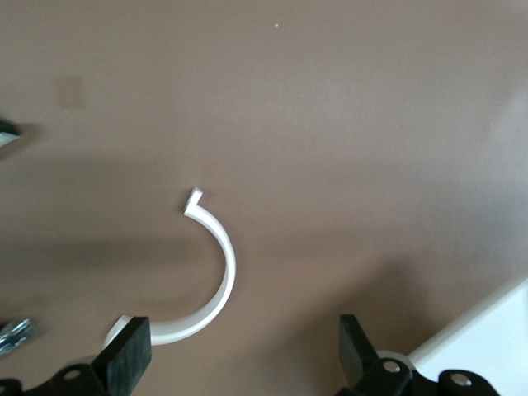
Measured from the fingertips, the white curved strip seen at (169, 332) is 23.3 centimeters away.
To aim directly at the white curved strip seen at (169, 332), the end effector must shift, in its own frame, down.
